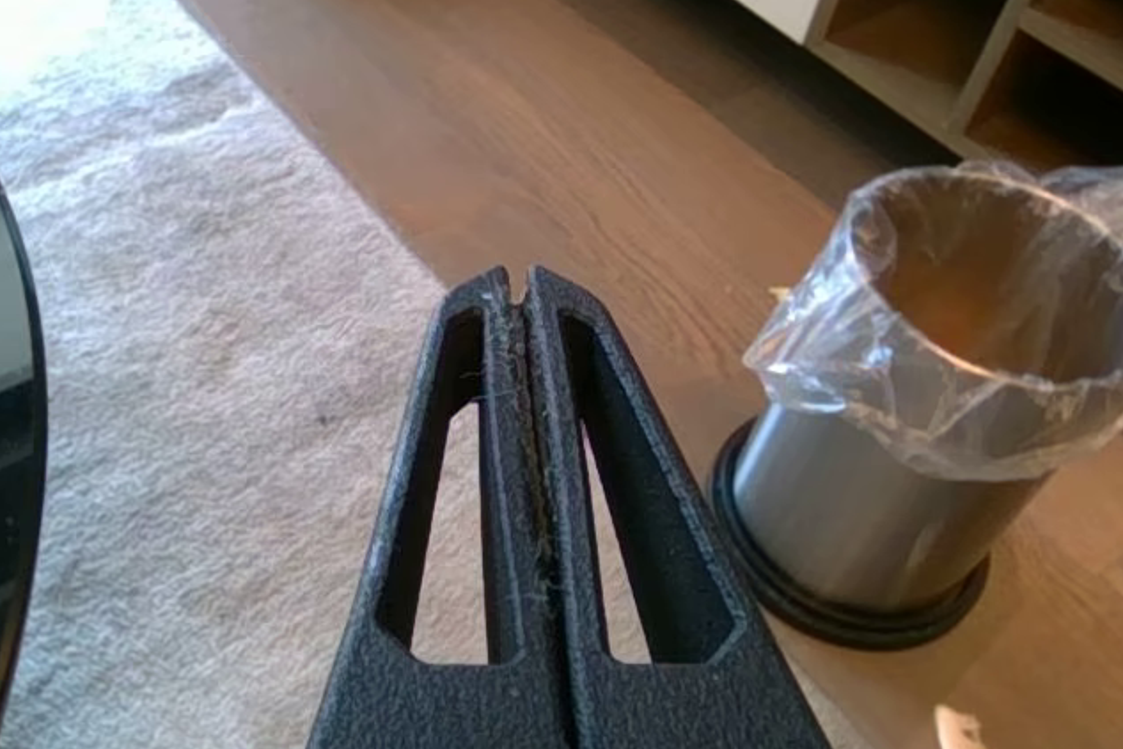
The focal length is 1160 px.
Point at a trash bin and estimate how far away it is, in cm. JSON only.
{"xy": [1005, 302], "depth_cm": 82.8}
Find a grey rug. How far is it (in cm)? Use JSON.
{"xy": [240, 297], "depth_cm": 109.6}
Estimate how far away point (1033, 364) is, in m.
0.82
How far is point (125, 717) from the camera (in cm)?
82.4
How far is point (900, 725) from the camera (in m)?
0.86
